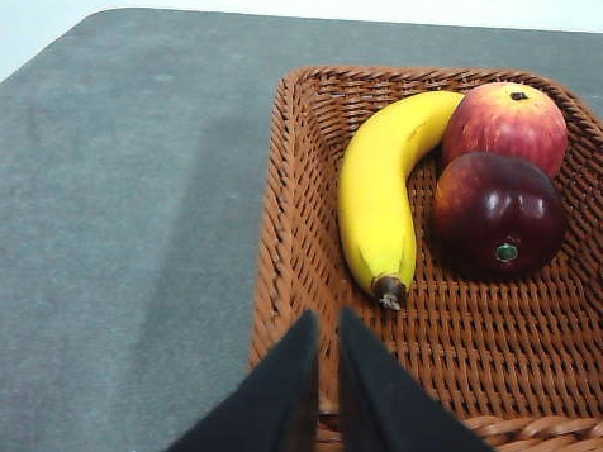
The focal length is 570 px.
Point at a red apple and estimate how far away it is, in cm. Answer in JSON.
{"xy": [507, 123], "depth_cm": 31.1}
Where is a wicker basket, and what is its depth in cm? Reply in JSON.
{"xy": [293, 263], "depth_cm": 23.7}
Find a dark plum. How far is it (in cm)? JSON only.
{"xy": [499, 215], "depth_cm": 26.7}
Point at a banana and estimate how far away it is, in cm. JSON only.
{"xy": [378, 200], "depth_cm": 28.3}
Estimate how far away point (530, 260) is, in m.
0.276
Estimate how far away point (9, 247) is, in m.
0.312
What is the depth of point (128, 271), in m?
0.301
